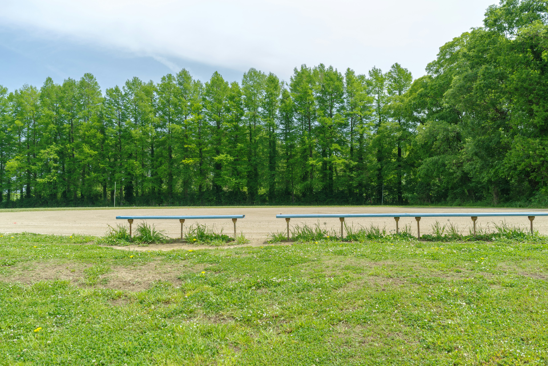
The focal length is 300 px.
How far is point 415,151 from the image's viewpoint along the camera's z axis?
115 feet

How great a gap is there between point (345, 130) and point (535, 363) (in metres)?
37.0

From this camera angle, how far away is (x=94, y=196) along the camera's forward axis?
140 feet

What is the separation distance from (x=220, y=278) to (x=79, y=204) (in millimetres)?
45129

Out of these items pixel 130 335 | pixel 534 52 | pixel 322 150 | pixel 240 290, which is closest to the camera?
pixel 130 335

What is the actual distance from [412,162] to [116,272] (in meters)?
36.3

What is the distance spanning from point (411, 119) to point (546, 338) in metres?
36.3

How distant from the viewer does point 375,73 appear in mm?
38938

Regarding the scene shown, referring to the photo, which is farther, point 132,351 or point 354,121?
point 354,121

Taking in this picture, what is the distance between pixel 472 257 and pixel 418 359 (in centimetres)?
405

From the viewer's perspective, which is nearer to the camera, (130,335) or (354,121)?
(130,335)

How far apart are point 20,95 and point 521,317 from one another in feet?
186

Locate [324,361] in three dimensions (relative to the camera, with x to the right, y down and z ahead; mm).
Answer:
(467, 1639, 2729)

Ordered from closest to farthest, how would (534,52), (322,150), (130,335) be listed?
(130,335) < (534,52) < (322,150)

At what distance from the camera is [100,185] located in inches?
1671

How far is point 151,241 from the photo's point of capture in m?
8.61

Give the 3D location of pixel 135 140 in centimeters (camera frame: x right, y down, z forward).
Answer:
(-1856, -570, 3972)

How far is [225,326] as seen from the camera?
3.42 m

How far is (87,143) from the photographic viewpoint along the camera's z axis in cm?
4103

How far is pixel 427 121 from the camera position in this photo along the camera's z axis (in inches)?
1276

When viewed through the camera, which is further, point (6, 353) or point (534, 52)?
point (534, 52)

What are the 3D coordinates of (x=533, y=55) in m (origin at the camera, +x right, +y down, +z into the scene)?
(20.30, -9.99, 23.22)

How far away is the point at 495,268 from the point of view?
16.7 feet
